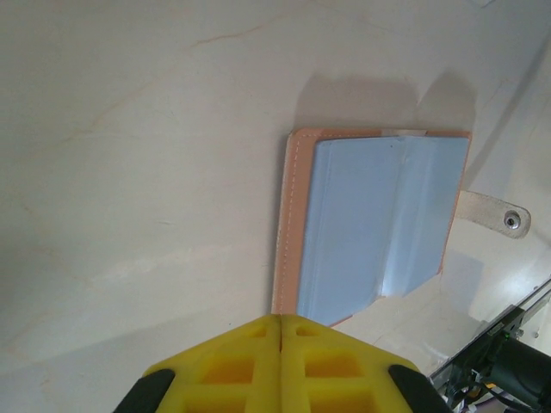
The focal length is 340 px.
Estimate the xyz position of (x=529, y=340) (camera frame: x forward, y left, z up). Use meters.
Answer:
(0.582, -0.440, -0.234)

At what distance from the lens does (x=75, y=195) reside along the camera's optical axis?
93 mm

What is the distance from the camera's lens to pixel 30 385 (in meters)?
0.100

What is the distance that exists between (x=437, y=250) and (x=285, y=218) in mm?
144

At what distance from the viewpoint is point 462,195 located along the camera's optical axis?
0.798ft

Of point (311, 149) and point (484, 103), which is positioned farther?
point (484, 103)

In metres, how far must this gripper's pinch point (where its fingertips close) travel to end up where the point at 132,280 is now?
0.053

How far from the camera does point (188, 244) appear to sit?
0.393 feet

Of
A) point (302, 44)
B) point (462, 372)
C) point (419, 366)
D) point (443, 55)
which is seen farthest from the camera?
point (462, 372)

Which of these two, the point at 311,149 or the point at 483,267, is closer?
the point at 311,149

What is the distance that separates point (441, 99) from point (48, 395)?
0.740ft

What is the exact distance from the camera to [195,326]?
0.132 m

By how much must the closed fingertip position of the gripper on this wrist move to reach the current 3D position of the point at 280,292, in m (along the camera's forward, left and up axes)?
(0.060, 0.000, -0.004)

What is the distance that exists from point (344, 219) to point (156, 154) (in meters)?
0.089

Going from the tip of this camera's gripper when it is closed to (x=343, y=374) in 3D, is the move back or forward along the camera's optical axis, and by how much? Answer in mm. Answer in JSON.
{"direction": "back", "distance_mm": 21}

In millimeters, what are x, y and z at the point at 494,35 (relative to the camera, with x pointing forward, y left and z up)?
(214, -139, 109)

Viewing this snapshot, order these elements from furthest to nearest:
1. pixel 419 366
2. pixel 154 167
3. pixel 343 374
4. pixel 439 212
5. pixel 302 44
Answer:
pixel 419 366 > pixel 439 212 > pixel 302 44 > pixel 154 167 > pixel 343 374

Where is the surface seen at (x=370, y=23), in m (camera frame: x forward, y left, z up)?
(0.144, -0.041, 0.078)

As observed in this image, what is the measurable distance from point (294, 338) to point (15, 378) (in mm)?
85

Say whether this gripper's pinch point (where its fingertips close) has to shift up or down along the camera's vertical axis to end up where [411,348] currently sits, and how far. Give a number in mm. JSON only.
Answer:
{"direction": "down", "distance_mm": 83}

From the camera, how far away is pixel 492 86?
232mm

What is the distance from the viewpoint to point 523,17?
0.231 meters

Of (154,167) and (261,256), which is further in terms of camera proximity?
(261,256)

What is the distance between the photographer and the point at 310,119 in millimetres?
138

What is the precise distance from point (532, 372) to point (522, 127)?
10.97 inches

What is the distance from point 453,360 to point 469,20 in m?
0.331

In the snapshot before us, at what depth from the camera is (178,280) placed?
12.2cm
